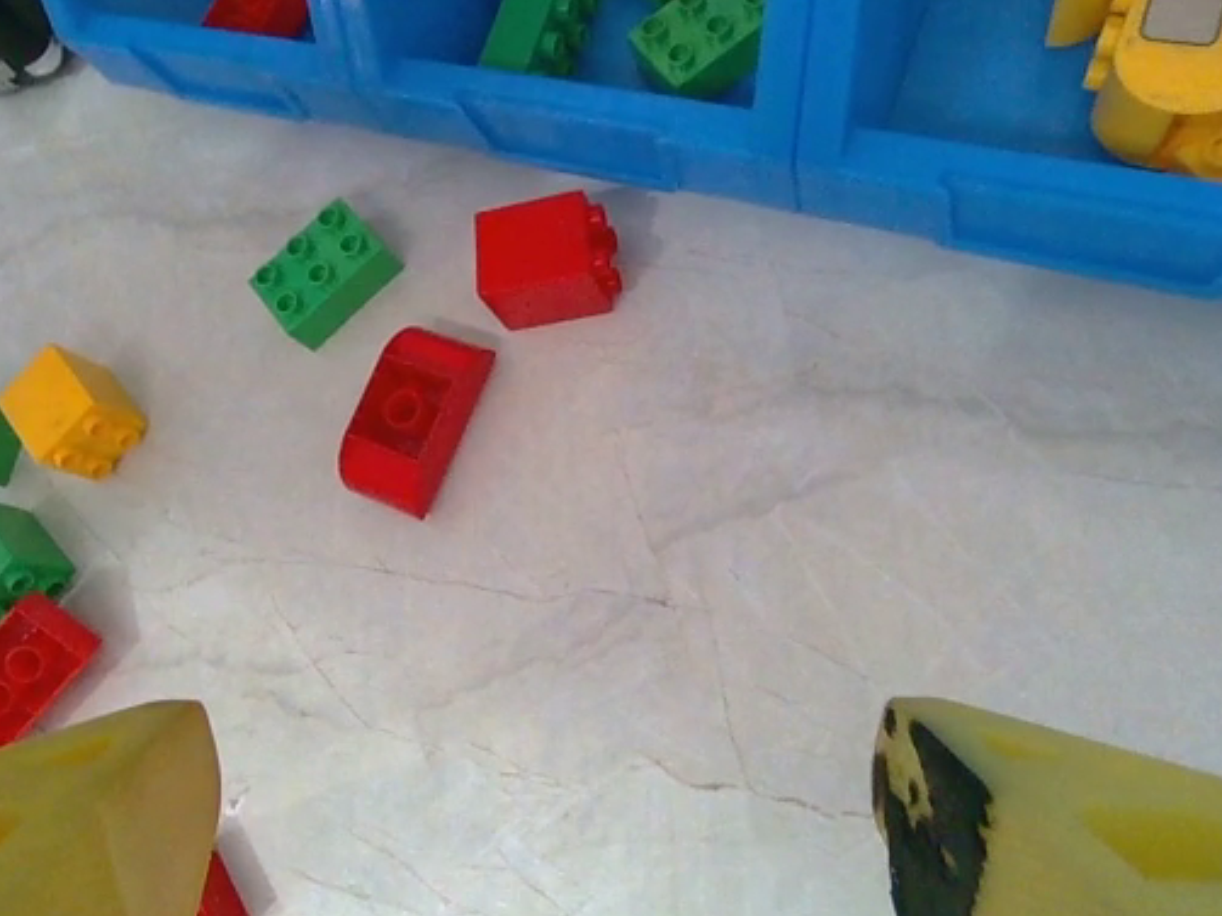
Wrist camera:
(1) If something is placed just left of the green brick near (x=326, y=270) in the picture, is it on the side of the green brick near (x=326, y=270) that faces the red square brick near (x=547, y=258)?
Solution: no
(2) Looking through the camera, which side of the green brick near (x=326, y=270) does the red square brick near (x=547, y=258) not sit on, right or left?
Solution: left
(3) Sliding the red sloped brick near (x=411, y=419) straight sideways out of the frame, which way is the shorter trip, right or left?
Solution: left
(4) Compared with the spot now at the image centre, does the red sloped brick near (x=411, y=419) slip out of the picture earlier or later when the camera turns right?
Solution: earlier
